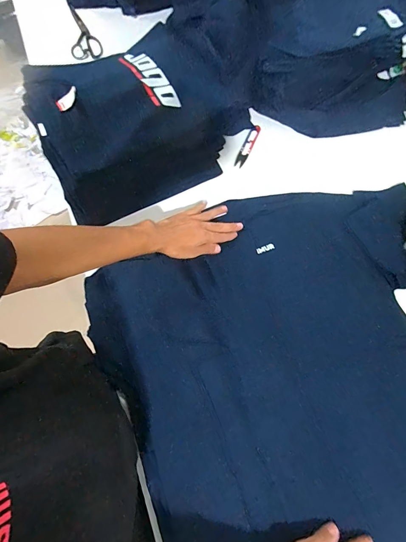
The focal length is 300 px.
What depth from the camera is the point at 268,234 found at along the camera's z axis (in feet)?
2.05

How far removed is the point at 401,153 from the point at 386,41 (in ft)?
0.82

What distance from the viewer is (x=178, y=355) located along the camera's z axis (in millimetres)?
582

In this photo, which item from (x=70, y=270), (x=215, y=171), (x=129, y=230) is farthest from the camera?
(x=215, y=171)

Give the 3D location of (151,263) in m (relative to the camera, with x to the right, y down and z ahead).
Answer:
(-0.102, -0.014, 0.600)

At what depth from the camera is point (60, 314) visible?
0.99 metres

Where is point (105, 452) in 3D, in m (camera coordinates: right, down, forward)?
(-0.155, 0.289, 0.485)

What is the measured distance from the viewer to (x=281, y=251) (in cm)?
61.5

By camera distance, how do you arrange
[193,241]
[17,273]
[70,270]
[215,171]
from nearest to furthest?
[17,273], [70,270], [193,241], [215,171]

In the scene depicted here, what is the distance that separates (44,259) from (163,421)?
333mm

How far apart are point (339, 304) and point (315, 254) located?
10.8 cm

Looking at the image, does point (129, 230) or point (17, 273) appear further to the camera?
point (129, 230)

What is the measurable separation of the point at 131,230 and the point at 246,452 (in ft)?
1.41

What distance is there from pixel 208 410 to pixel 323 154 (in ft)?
1.95

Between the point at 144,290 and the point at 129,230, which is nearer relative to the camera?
the point at 129,230

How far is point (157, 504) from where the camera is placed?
47.4 cm

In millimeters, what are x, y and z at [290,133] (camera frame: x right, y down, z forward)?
(205, -323, 716)

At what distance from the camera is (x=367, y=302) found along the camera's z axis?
582 millimetres

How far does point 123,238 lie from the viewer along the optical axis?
1.530 ft

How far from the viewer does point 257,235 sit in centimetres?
62.4

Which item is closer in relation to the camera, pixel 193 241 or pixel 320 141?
pixel 193 241

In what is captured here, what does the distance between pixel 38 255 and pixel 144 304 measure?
24.2 cm

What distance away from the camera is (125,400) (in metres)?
0.54
